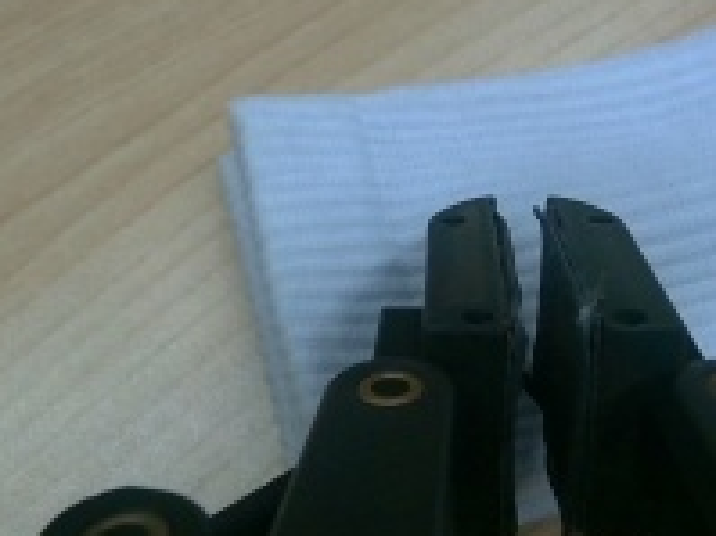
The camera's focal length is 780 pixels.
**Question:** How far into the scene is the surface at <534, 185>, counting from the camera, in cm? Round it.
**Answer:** 12 centimetres

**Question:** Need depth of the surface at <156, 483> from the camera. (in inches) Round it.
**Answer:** 5 inches

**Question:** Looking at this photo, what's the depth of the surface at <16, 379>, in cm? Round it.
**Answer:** 14 centimetres

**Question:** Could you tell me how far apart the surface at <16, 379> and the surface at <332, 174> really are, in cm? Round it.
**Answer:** 6 centimetres

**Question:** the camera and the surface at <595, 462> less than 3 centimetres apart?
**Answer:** no

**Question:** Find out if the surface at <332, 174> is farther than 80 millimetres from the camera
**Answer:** yes

